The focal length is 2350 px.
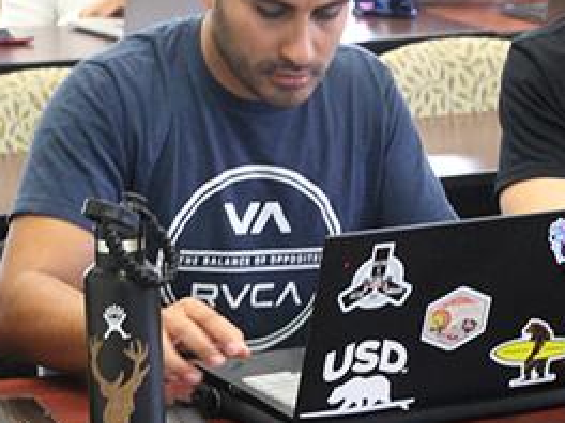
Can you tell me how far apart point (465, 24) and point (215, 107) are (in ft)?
6.69

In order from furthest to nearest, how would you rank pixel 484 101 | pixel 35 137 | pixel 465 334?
pixel 484 101, pixel 35 137, pixel 465 334

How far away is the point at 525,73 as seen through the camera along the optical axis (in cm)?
276

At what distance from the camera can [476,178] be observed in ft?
10.8

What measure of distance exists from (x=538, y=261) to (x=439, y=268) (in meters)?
0.11

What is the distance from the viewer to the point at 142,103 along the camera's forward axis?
8.44 feet

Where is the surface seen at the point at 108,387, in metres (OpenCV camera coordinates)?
(-0.15, 0.15, 2.05)

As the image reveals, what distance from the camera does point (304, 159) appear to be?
2623 mm

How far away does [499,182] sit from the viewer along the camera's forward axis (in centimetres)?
273

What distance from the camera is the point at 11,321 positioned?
2.41m

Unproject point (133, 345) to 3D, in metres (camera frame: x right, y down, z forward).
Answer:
(-0.13, 0.12, 2.04)

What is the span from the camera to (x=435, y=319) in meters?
2.13

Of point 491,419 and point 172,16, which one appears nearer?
point 491,419

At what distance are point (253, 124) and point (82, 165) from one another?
8.1 inches

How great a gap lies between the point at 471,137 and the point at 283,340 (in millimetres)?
1009

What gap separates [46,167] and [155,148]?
13 cm

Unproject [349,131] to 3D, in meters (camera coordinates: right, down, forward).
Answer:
(0.08, -0.09, 2.66)

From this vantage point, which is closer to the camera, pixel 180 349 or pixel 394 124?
pixel 180 349

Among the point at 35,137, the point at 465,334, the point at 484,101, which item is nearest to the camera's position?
the point at 465,334

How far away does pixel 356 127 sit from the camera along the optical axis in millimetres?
2668

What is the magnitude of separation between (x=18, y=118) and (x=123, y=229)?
146cm

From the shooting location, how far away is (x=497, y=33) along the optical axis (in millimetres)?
4452
